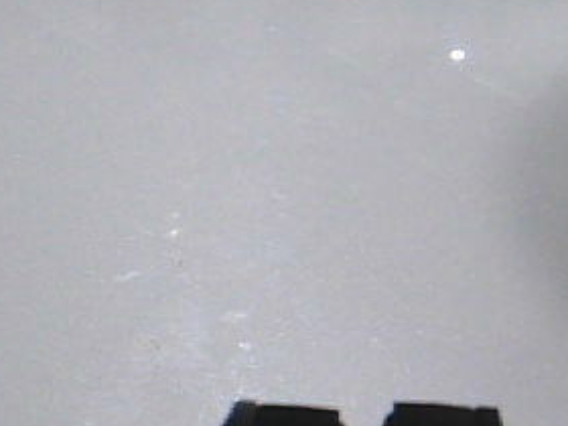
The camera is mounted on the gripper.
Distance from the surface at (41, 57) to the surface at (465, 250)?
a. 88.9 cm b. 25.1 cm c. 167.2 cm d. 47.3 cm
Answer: b
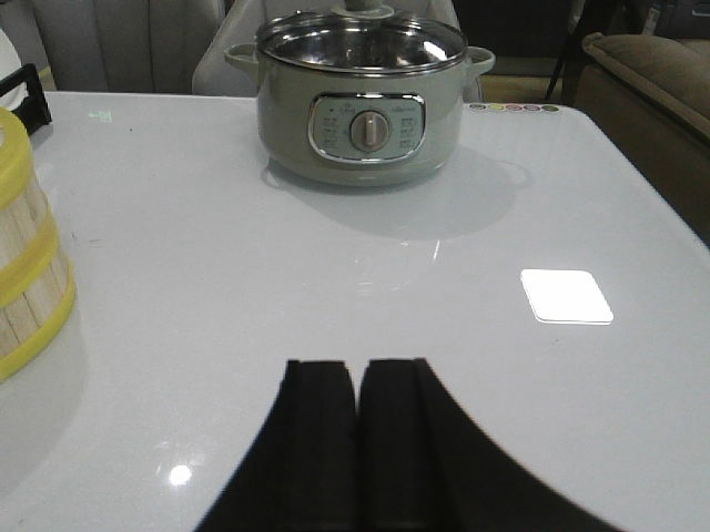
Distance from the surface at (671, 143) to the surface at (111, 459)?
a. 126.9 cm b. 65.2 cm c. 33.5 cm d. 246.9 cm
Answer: a
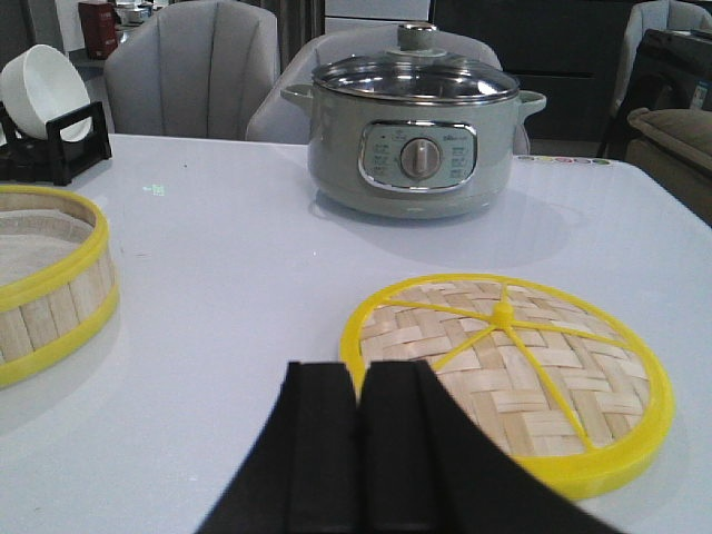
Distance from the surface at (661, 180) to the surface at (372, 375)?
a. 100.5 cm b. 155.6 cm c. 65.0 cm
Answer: b
